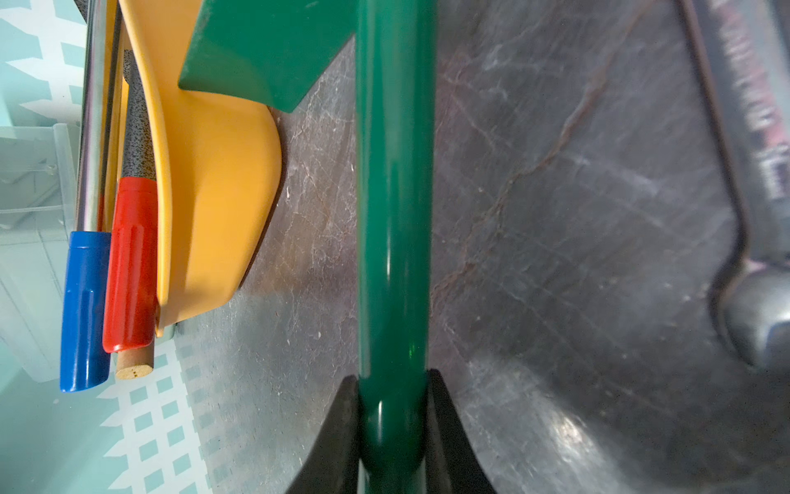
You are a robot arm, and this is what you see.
In gripper-forward terms, how far away is the green blade at (x=261, y=50) from the tips (m)? 0.087 m
Am I to the right of the blue grip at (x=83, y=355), meaning I should slide left? Yes or no? Yes
Q: in the tool frame, how should the end effector translate to align with the green blade at (x=261, y=50) (m)? Left: 0.059 m, then up: 0.103 m
In gripper-forward terms, how far away is the blue grip from the tips (m)? 0.082 m
